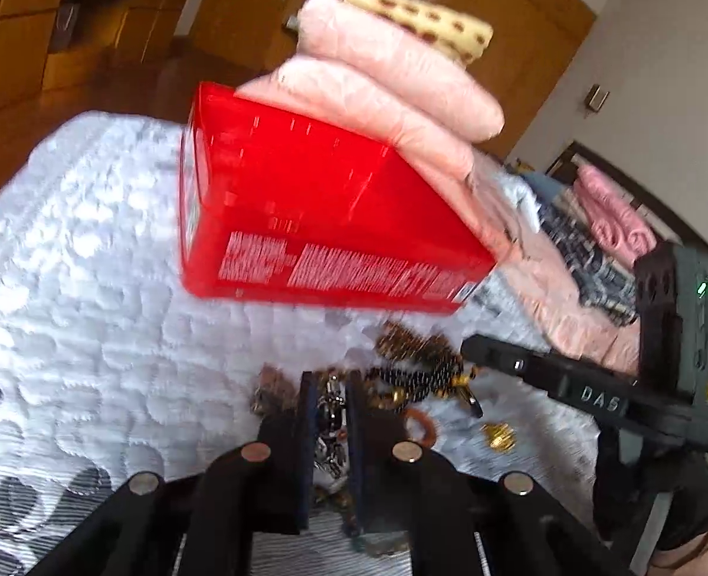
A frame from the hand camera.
Q: If I'm looking through this camera, how far away is the red box at (316, 221) (millimeters)? Just the number.
A: 191
Q: Of the two, the small gold pendant at (499, 436) and the bedspread at (51, 286), which one is farther back?
A: small gold pendant
Q: Find the distance between the bedspread at (51, 286) and the small gold pendant at (499, 436). (in millimeters) Just the number.
A: 300
Q: I want to know how far the point at (454, 461) is from the camera. (in millimeters) Just the number.
A: 203
